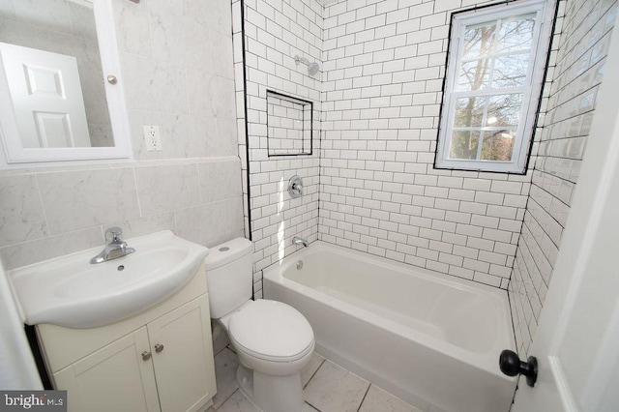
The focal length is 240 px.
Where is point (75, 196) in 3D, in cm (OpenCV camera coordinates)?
(-101, -4, 104)

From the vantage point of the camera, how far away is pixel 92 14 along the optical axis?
1047 millimetres

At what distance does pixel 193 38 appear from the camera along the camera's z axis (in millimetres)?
1350

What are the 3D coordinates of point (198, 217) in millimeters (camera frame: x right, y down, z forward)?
(-693, 70, 1509)

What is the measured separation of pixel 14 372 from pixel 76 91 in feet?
3.79

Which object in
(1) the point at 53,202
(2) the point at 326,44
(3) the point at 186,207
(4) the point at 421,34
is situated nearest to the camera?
(1) the point at 53,202

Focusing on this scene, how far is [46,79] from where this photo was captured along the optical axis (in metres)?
0.98

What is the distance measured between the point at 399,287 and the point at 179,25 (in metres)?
2.31

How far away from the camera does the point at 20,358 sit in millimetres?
384

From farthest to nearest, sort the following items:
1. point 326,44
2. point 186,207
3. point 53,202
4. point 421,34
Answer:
point 326,44 → point 421,34 → point 186,207 → point 53,202

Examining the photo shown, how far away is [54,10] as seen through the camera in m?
0.98

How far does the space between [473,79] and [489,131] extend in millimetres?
367

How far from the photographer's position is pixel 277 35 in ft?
5.53

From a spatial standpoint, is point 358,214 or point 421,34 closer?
point 421,34

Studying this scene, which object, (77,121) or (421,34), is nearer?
(77,121)

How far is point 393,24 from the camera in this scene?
179 centimetres

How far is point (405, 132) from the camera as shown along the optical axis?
1874 mm

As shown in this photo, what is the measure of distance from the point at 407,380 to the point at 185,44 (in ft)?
7.50

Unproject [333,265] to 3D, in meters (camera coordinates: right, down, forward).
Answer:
(0.23, 0.58, 2.34)

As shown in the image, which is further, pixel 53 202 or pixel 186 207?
pixel 186 207

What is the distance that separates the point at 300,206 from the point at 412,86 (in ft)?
4.24

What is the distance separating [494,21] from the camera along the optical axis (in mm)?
1562

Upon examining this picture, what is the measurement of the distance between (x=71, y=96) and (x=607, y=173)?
5.56ft
